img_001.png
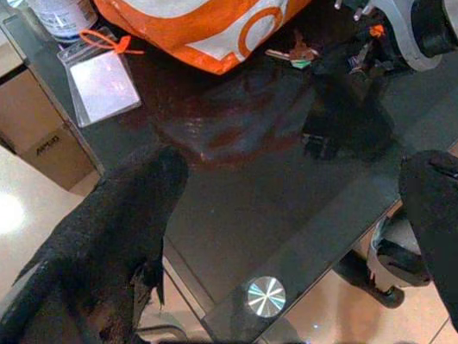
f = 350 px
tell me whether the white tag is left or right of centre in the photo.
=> Left
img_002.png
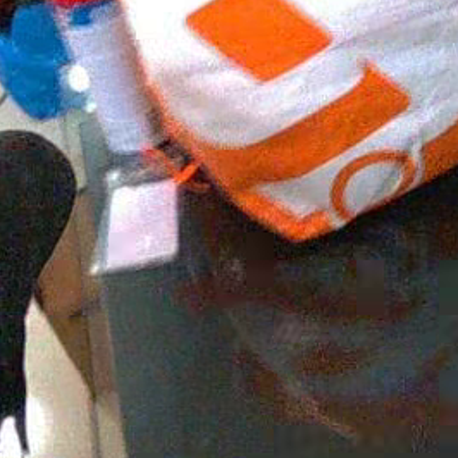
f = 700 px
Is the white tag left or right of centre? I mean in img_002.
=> Left
